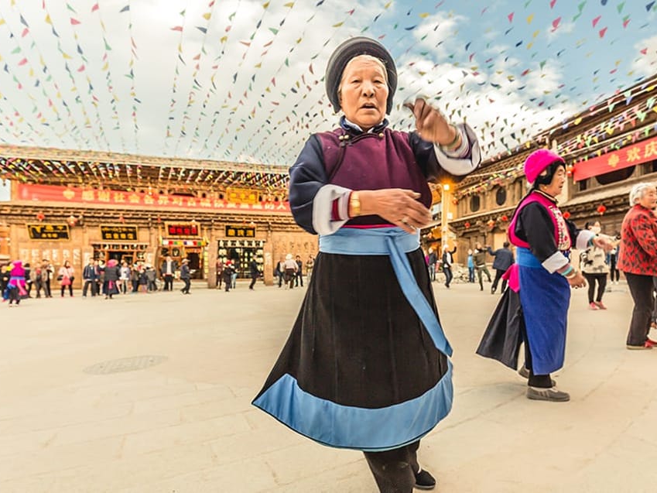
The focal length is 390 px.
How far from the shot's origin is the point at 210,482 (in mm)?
1734

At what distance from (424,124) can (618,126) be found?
249 inches

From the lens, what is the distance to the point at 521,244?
261 cm

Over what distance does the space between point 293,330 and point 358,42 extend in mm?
1174

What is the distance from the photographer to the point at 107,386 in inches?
132

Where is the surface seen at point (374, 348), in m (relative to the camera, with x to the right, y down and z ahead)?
(0.15, 0.33, 1.27)

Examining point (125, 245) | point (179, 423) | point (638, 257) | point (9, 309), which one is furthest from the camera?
point (125, 245)

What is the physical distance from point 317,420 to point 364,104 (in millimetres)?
1131

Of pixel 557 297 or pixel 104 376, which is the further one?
pixel 104 376

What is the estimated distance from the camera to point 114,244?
67.7 feet

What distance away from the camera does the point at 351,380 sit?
126 cm

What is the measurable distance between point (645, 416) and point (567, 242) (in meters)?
1.13

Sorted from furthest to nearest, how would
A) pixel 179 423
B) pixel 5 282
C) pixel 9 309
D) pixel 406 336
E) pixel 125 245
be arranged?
1. pixel 125 245
2. pixel 5 282
3. pixel 9 309
4. pixel 179 423
5. pixel 406 336

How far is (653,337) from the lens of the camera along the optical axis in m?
4.21

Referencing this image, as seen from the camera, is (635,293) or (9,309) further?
(9,309)

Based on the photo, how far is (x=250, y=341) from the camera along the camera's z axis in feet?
16.7

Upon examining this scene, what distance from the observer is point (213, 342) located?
16.9ft

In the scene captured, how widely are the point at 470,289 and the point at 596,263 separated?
676 centimetres

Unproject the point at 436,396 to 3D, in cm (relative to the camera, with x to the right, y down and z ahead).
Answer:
(38, 52, 133)

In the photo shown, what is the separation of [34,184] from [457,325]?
2171 centimetres

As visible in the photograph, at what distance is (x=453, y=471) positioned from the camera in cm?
168

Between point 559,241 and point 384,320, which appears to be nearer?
point 384,320

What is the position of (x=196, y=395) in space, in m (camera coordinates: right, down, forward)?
(-0.95, 1.09, 2.98)
